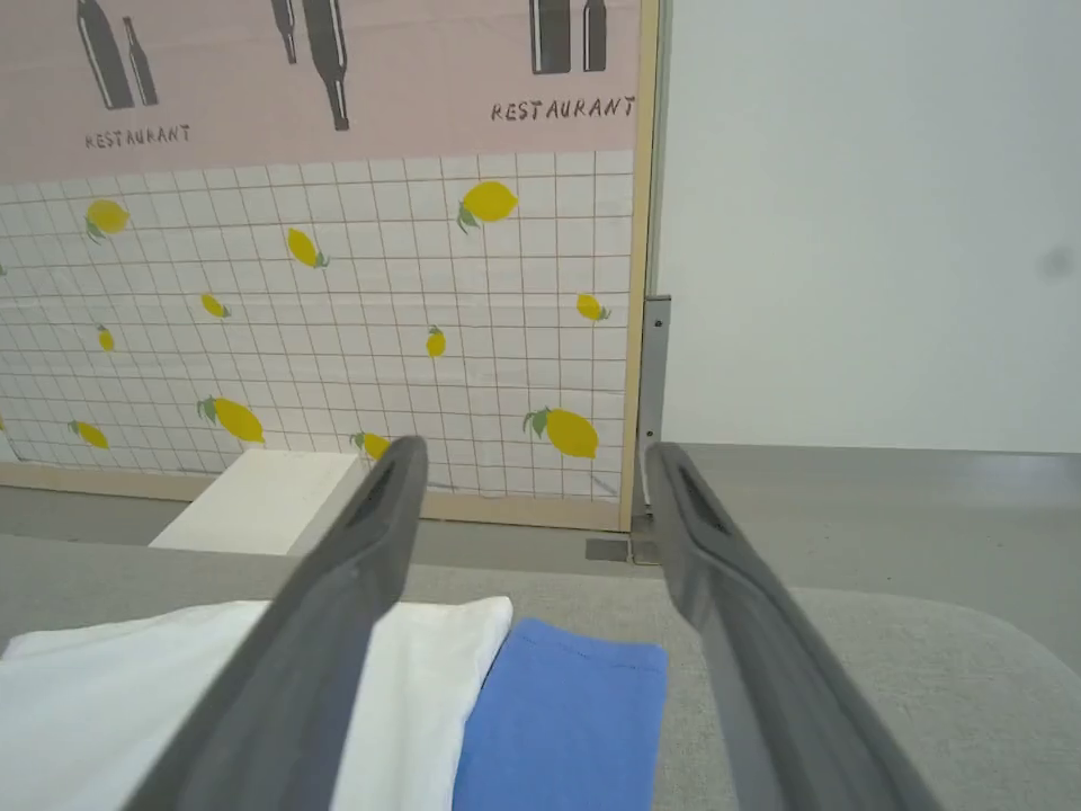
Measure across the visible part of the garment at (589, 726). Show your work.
Real size ≈ 10.5 cm
Edges: (471, 712), (658, 735)
Size in the image = √((658 - 471)² + (735 - 712)²) = 188 px
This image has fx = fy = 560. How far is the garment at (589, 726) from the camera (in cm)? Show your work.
Depth = focal length · real size / size in the image = 560 · 10.5 / 188 = 31.3 cm
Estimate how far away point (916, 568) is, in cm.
84.0
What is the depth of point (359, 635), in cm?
7.5
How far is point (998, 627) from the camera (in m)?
0.380
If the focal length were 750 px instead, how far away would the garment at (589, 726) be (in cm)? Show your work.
Depth = focal length · real size / size in the image = 750 · 10.5 / 188 = 41.9 cm
